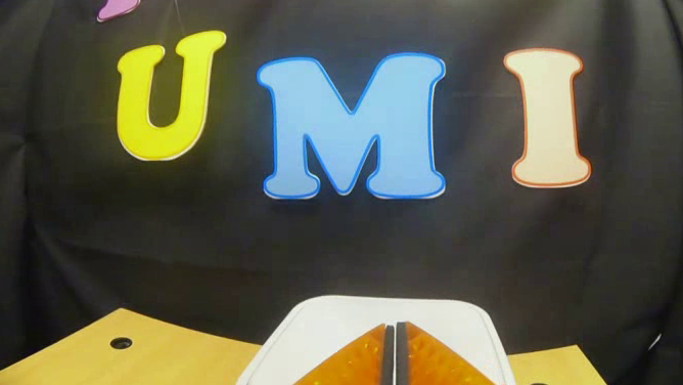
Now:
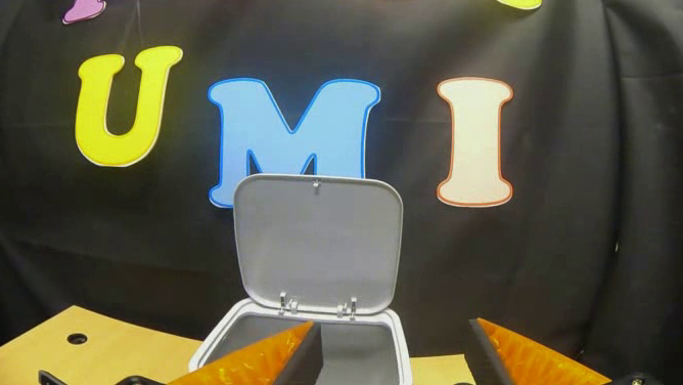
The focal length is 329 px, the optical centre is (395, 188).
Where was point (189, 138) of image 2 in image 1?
[239, 126]
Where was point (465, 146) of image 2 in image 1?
[539, 121]
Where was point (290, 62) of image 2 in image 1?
[343, 40]
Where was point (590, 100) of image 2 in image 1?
[657, 72]
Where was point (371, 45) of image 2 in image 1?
[428, 18]
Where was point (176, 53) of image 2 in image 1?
[219, 38]
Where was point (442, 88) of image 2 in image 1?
[509, 60]
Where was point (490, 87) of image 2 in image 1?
[558, 58]
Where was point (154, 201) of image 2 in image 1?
[203, 194]
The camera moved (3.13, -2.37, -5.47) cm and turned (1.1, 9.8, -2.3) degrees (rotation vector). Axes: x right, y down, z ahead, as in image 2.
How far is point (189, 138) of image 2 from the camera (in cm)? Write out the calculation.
In image 1: (239, 126)
Lens distortion: too large to triangulate
Estimated depth ≈ 56.9 cm
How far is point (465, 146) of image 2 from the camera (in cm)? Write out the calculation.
In image 1: (539, 121)
Lens distortion: too large to triangulate
Estimated depth ≈ 66.5 cm
